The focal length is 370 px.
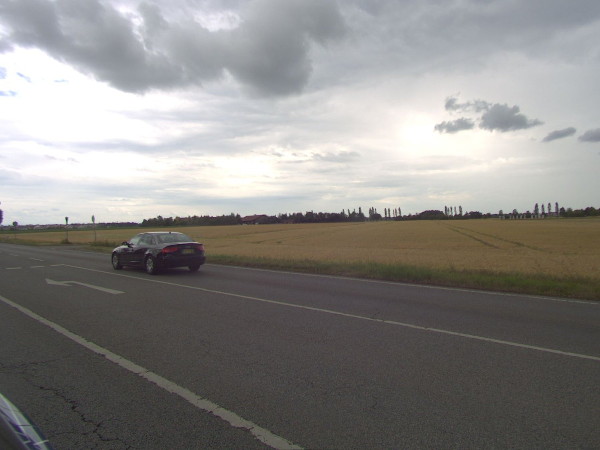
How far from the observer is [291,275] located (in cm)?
1218

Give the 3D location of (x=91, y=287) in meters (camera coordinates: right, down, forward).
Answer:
(-5.64, 1.65, 10.25)

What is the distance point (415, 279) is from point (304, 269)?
421 cm

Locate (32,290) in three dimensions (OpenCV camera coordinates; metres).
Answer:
(-7.01, 1.66, 9.98)

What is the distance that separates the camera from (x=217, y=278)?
11757 mm

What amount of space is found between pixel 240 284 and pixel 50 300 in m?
4.35

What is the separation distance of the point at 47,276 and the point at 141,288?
222 inches

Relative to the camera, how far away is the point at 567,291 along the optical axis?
799cm

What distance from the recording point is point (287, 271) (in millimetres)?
13393

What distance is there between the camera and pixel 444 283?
31.8ft

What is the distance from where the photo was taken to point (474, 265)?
13.7m

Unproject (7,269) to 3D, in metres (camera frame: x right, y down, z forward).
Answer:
(-12.38, 1.83, 16.12)

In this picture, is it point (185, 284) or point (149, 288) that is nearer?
point (149, 288)

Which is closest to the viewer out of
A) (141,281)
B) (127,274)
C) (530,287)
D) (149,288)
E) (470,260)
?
(530,287)

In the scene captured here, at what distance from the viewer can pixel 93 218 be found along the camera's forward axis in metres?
33.5

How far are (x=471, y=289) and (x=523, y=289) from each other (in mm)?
1085

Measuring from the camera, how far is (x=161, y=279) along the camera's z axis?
39.3 feet

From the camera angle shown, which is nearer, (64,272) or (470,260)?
(64,272)

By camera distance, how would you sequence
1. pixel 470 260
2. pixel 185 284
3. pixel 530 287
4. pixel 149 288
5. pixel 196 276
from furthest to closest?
pixel 470 260
pixel 196 276
pixel 185 284
pixel 149 288
pixel 530 287

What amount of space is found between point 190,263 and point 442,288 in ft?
23.1

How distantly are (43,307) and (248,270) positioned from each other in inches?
278

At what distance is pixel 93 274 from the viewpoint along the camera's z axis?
1349 cm

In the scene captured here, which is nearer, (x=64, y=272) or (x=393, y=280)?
(x=393, y=280)
